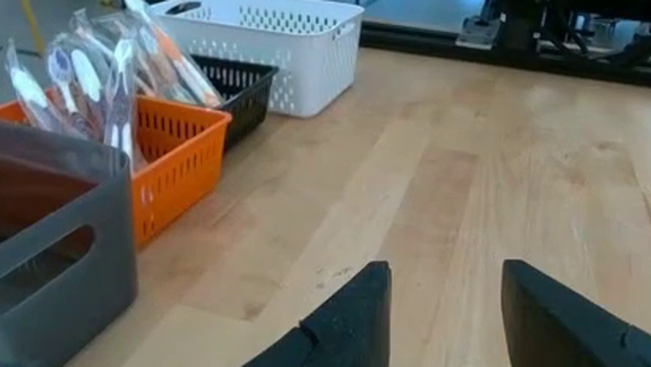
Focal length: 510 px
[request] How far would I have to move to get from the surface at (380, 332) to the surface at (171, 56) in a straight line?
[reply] 410 millimeters
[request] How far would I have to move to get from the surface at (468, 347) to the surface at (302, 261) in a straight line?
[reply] 115 millimeters
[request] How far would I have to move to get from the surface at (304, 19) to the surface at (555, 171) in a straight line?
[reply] 338 millimeters
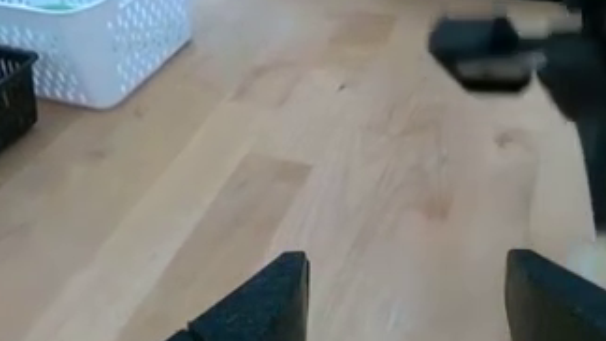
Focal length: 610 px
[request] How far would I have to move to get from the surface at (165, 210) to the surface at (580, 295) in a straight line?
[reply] 319 millimeters
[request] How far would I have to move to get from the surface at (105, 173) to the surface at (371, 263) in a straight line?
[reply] 190 millimeters
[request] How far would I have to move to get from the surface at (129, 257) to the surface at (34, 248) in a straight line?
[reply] 59 millimeters
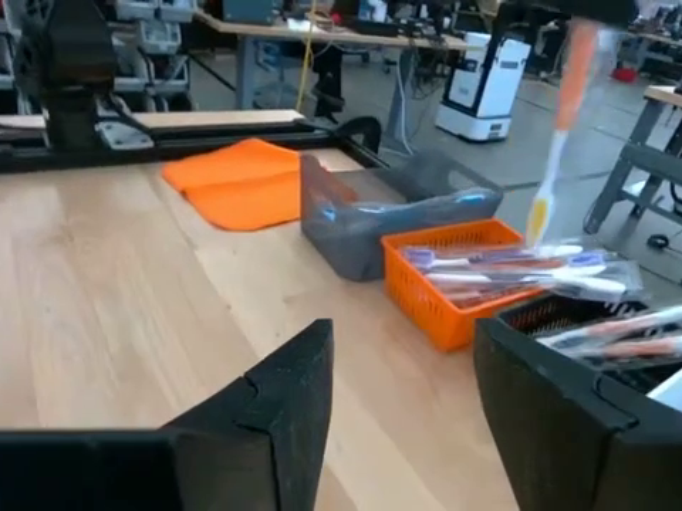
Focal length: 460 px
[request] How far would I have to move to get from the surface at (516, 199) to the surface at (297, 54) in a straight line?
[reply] 1914 millimeters
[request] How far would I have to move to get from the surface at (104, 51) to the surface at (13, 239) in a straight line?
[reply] 220 millimeters
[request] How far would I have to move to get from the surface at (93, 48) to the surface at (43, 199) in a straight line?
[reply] 167 millimeters
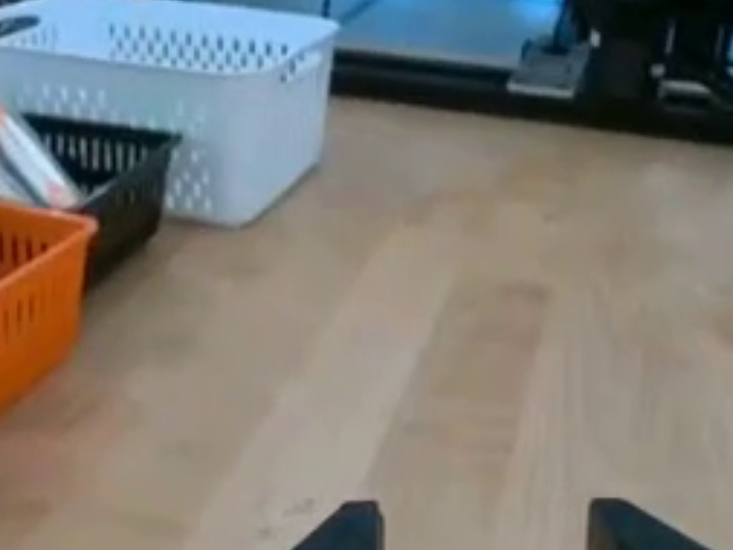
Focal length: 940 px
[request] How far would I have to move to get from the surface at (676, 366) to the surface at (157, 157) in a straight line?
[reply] 261 millimeters
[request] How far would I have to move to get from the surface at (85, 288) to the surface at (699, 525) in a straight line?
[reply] 287 millimeters
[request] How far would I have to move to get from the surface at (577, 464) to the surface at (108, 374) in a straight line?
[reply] 188 millimeters
